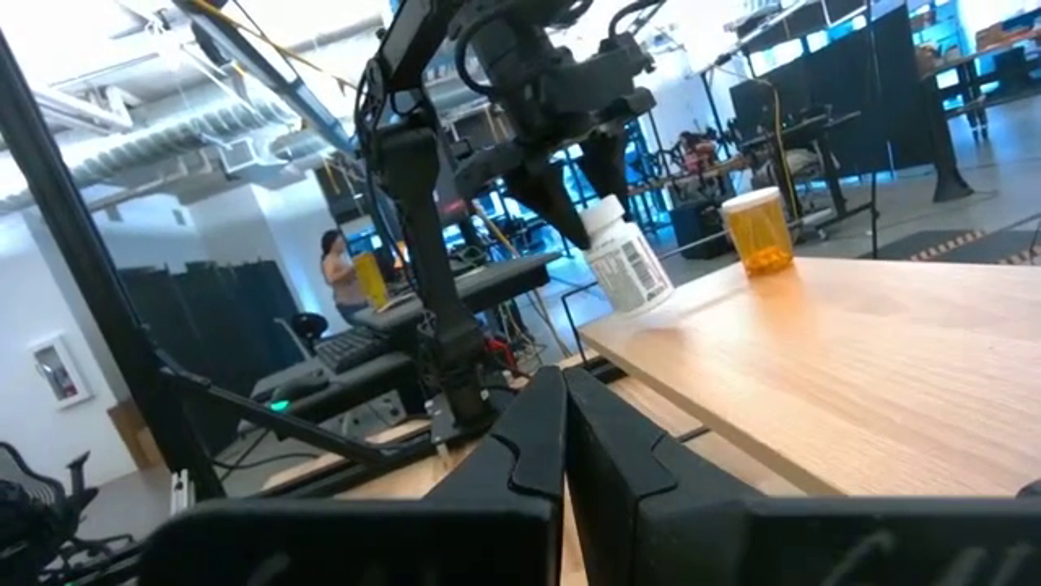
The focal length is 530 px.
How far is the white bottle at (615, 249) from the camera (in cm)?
42.7
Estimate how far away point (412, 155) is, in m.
0.59
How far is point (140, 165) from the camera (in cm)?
403.7
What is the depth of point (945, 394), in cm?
19.9
